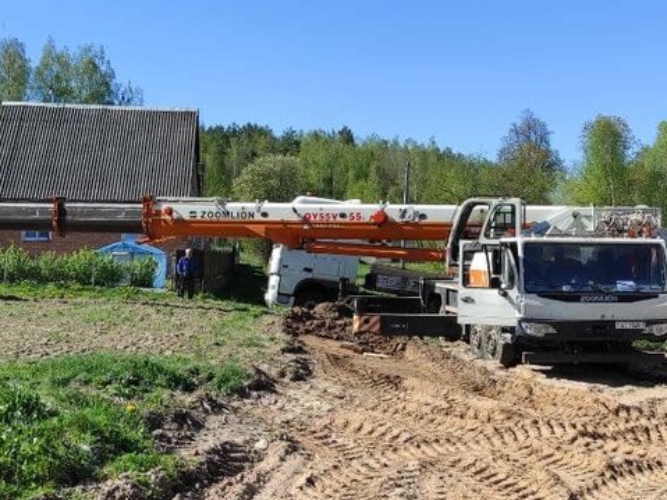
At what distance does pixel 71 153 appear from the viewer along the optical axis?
43.1 meters

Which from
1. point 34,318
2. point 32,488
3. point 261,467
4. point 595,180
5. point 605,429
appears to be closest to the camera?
point 32,488

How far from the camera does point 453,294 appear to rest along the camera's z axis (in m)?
20.2

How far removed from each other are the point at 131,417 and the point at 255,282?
27661 mm

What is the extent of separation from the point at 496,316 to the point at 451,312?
3.75 meters

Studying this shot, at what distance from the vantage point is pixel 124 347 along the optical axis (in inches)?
630

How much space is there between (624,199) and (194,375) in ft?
146

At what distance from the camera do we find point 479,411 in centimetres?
1229

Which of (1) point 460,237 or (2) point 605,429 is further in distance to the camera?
(1) point 460,237

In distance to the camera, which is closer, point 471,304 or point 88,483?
point 88,483

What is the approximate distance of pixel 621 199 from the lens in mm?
53275

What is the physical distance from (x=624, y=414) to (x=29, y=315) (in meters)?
13.0

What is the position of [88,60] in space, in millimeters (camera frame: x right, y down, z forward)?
(-16789, -13127, 72998)

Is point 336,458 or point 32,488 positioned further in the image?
point 336,458

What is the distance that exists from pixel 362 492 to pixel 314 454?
1488mm

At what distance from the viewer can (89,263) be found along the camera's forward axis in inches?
1162

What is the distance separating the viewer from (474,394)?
1402cm

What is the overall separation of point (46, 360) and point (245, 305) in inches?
520

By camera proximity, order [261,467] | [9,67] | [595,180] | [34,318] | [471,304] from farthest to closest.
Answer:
1. [9,67]
2. [595,180]
3. [34,318]
4. [471,304]
5. [261,467]

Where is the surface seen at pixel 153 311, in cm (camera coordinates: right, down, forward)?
(-390, 135, 2300)

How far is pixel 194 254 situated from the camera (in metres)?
28.8

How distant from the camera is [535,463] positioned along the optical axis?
9.47 metres

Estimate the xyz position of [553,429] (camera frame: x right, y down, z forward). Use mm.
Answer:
(2439, 1994, 11067)
